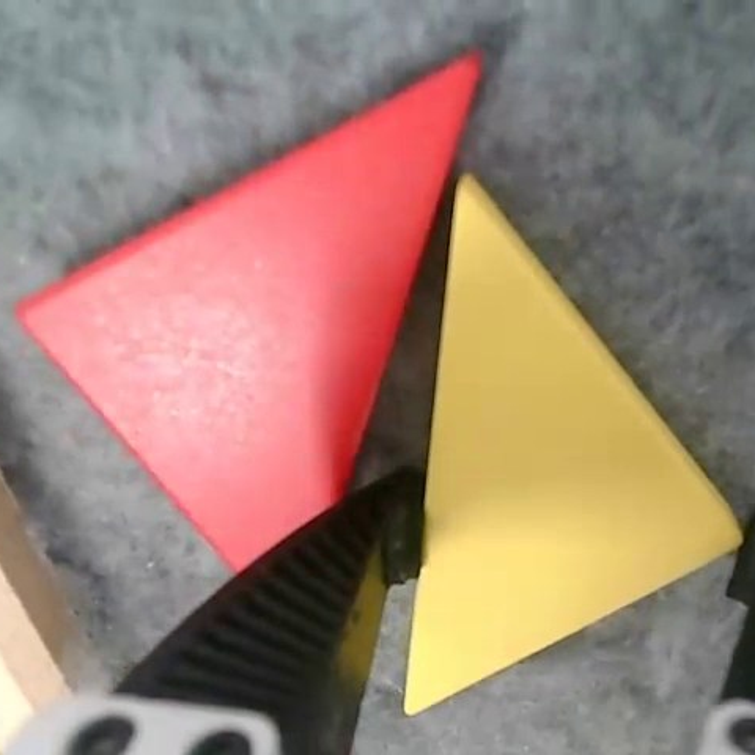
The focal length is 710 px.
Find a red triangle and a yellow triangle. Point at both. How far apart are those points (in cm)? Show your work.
Red triangle: pixel (227, 337), depth ≈ 10.0 cm
Yellow triangle: pixel (570, 507), depth ≈ 10.9 cm
Difference across the image ≈ 5.6 cm
Depth difference = 10.9 - 10.0 = 0.9 cm
Straight-line distance = √(difference across the image² + depth difference²) = √(5.6² + 0.9²) = 5.7 cm
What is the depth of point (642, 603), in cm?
12.5
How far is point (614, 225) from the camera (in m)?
0.094
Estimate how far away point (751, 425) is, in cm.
10.7
